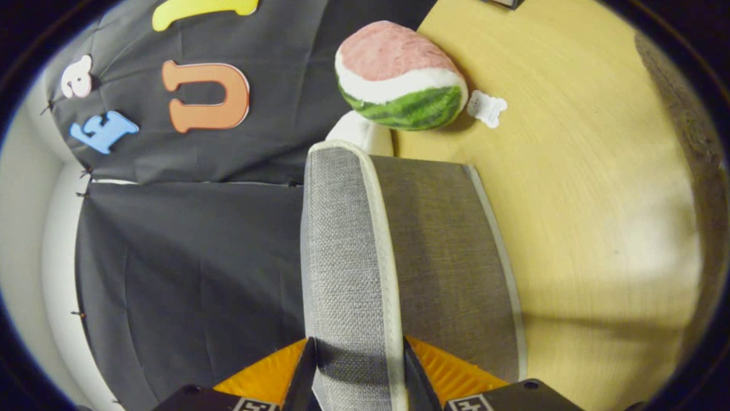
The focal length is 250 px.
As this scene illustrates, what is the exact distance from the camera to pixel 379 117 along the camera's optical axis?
0.283m

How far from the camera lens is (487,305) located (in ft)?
0.562

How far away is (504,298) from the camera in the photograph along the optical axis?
0.597 feet

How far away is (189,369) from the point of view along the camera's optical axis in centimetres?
59.1

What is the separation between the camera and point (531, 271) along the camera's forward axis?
0.602 ft

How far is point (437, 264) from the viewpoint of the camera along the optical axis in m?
0.173

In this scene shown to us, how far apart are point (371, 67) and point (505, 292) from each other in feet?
0.997

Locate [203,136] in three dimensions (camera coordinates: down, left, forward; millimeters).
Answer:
(-306, 578, 733)

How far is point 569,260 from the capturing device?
0.147 m

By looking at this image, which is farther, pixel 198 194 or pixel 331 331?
pixel 198 194

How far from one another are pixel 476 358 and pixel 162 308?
3.586 ft

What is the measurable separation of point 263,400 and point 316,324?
67 millimetres

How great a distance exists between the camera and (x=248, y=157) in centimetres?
87.5

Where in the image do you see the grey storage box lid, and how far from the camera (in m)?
(348, 287), 0.127 m

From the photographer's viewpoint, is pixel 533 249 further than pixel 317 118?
No

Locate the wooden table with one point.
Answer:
(604,195)

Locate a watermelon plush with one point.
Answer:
(401, 77)

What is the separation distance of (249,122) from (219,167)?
31.0 cm

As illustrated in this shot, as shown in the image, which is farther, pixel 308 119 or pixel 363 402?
pixel 308 119

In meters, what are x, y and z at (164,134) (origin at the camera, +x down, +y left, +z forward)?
(-0.335, 0.745, 0.672)
